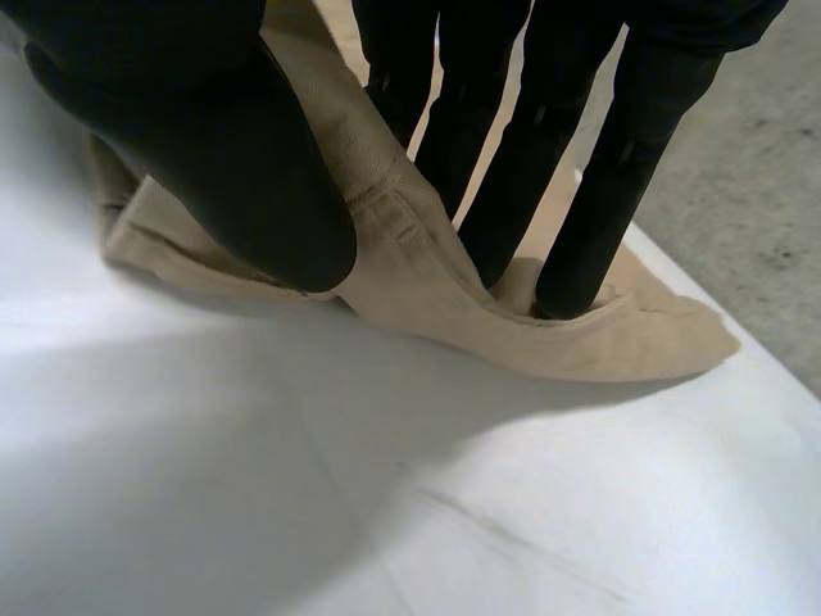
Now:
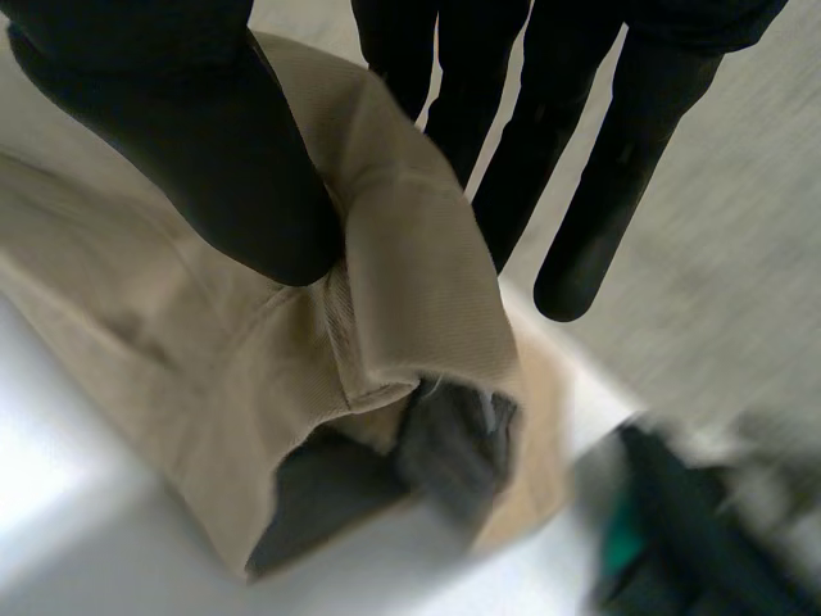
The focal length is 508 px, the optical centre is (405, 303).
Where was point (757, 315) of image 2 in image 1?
out of view
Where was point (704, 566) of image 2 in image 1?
out of view
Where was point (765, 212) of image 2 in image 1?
out of view
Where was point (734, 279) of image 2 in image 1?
out of view
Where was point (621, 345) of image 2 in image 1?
out of view
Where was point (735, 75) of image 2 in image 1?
out of view
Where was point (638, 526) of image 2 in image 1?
out of view
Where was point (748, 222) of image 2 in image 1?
out of view
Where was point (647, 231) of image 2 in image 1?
out of view
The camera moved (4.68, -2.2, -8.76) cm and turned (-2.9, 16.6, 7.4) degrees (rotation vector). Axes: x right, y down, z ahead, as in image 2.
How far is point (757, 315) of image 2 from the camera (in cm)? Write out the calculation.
Match in image 1: out of view, so can't triangulate
Estimated depth ≈ 58.7 cm
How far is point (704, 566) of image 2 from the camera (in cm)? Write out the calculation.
Match in image 1: out of view, so can't triangulate
Estimated depth ≈ 26.8 cm
